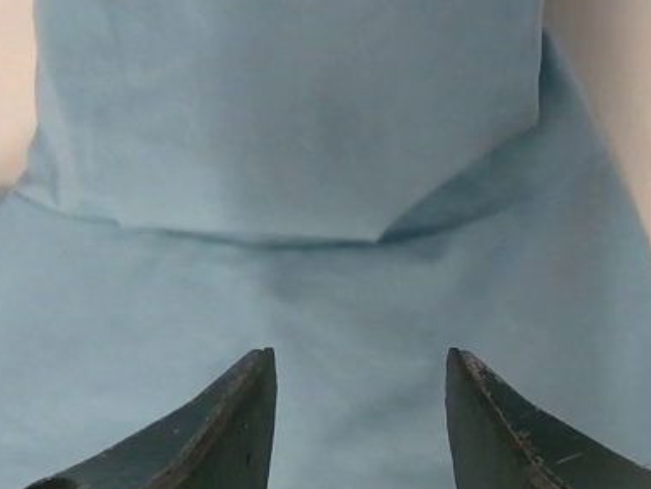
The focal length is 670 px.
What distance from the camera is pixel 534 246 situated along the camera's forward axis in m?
0.18

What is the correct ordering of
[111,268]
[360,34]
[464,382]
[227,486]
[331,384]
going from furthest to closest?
[111,268], [331,384], [360,34], [464,382], [227,486]

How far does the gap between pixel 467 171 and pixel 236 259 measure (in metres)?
0.09

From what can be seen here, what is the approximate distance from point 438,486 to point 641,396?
2.87 inches

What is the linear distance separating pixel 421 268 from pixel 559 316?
42mm

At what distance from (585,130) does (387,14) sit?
6.2 cm

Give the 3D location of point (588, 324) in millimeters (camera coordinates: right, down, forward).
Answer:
(71, 21, 175)

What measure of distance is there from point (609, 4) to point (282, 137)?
0.319ft

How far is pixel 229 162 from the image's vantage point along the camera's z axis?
21.4cm

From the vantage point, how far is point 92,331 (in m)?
0.28

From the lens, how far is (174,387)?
0.856ft

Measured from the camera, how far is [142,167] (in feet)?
0.74

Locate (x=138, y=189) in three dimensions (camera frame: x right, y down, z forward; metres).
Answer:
(-0.063, -0.019, 0.230)

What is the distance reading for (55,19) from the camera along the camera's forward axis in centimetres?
22.2

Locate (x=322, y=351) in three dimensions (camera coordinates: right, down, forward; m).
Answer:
(-0.001, 0.035, 0.221)

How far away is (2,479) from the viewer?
331 millimetres

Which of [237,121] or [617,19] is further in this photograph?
[237,121]

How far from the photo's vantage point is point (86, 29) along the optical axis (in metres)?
0.22

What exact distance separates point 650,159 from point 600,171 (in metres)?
0.01

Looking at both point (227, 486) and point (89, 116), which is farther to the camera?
point (89, 116)

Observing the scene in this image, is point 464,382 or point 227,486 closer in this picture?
point 227,486

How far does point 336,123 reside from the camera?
0.20m

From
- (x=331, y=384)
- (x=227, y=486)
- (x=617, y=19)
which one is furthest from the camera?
(x=331, y=384)
